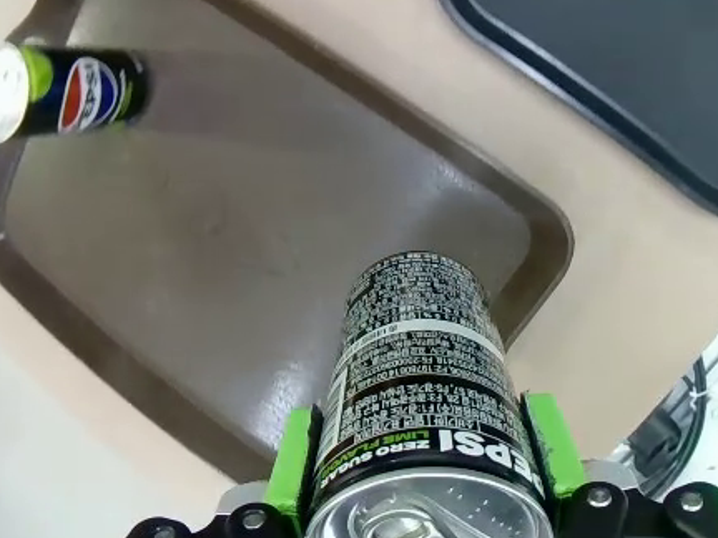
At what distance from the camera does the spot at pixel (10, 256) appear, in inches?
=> Depth: 17.3 inches.
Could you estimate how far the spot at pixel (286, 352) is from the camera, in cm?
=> About 39.4 centimetres.
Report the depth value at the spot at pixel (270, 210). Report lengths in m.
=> It's roughly 0.370 metres from the lens.
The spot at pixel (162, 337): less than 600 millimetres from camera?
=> Yep.
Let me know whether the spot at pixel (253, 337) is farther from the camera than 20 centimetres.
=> Yep.
